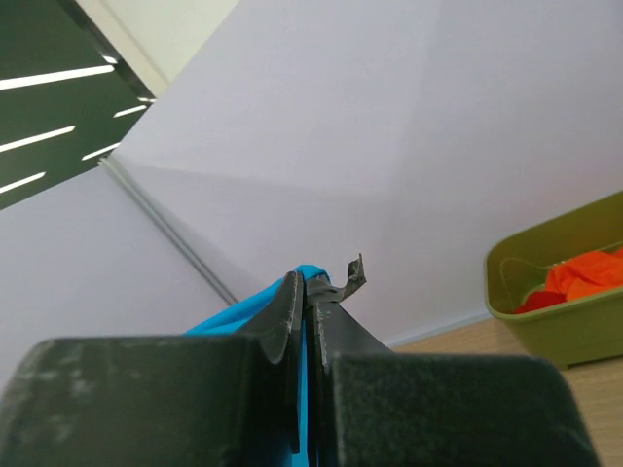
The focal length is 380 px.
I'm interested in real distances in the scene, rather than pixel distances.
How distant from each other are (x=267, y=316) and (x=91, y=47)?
121.47 inches

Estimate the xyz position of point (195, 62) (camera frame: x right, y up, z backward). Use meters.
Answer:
(-0.280, 0.405, -0.900)

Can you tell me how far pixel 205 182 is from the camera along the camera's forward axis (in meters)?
1.068

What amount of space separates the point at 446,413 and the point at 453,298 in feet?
3.366

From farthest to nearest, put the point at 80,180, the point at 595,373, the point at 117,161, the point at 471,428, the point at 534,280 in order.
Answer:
the point at 117,161 → the point at 80,180 → the point at 534,280 → the point at 595,373 → the point at 471,428

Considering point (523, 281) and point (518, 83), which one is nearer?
point (518, 83)

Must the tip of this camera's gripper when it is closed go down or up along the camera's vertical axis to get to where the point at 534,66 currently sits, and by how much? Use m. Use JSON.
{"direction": "up", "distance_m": 0.319}

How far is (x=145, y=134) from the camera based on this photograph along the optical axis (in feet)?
3.474

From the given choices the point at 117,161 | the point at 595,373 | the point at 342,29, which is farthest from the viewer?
the point at 117,161

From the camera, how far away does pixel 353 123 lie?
0.844 metres

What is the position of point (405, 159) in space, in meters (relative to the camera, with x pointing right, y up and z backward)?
(0.205, 0.164, -0.847)

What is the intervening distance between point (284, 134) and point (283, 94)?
0.304ft

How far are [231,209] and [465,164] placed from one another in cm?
62.9

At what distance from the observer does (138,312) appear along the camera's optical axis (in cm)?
100.7

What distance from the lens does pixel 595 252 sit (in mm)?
783

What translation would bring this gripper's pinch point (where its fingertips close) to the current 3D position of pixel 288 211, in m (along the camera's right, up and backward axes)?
(-0.062, 0.075, -0.874)

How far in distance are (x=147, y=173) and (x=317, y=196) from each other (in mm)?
536

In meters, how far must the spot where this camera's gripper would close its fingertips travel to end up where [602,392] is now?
0.723

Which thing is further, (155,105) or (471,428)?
(155,105)

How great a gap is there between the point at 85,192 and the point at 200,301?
0.445 m

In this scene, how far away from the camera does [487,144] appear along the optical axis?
2.540ft

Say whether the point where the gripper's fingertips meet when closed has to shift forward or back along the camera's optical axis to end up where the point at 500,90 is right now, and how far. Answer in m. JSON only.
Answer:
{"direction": "forward", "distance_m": 0.569}

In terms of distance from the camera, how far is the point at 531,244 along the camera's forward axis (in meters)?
0.839

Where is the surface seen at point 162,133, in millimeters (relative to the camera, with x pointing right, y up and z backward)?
(-413, 271, -1037)

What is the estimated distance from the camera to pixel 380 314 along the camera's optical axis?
1.093m

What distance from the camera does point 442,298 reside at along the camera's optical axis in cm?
99.4
